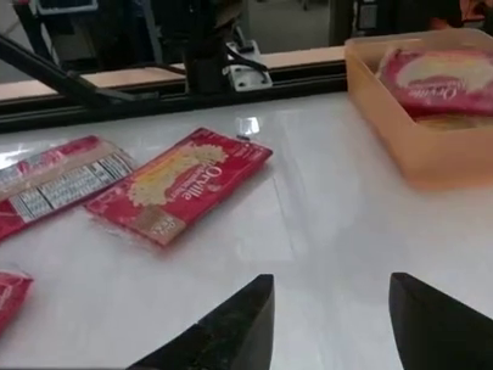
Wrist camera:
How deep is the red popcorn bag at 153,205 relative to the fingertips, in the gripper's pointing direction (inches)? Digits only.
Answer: 9.2
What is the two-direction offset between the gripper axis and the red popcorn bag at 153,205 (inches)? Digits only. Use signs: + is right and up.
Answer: (-5.3, -2.1)
